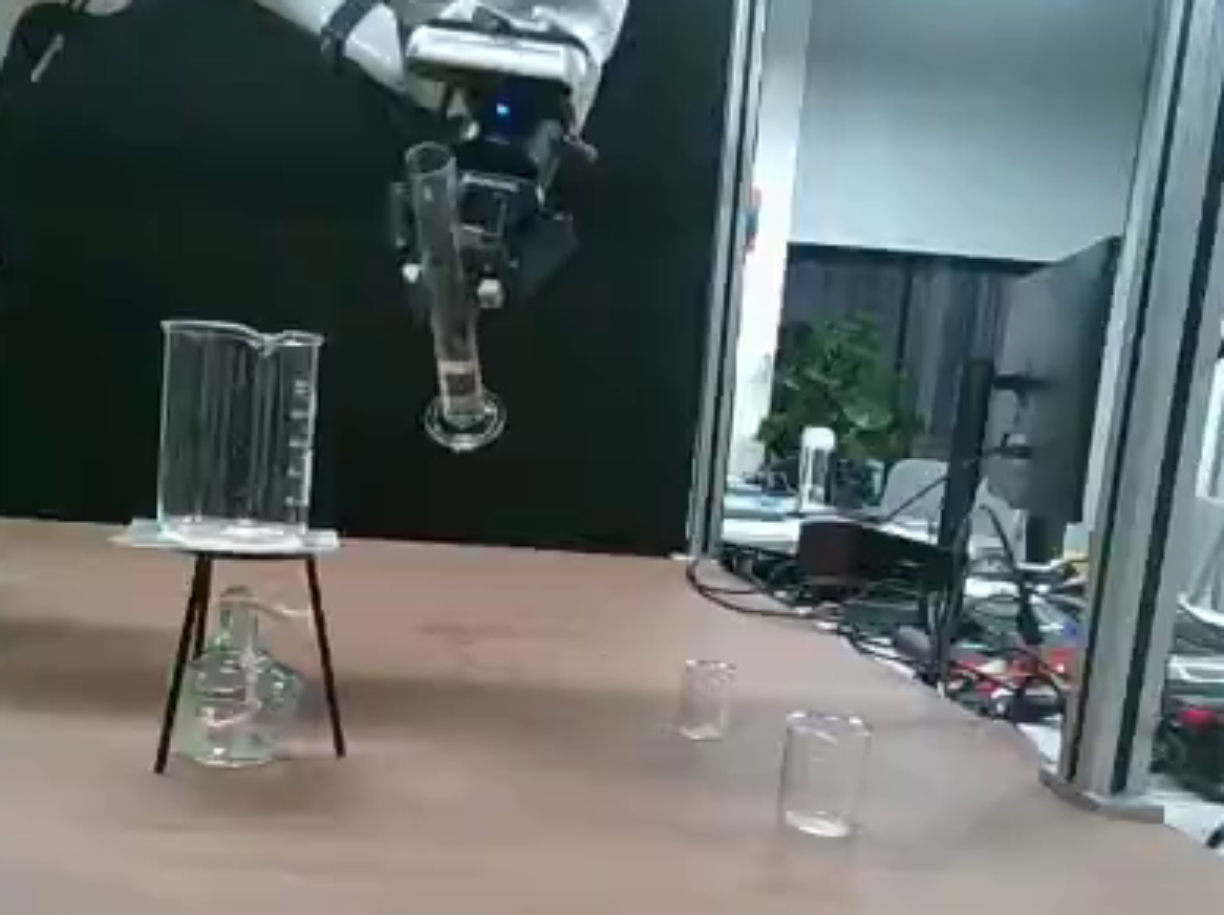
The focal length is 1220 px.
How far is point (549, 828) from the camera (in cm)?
63.8
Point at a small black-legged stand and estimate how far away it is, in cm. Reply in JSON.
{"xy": [202, 561], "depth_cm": 66.8}
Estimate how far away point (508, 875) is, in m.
0.569
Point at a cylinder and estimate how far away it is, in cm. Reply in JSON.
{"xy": [237, 454], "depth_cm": 69.5}
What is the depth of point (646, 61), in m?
1.733
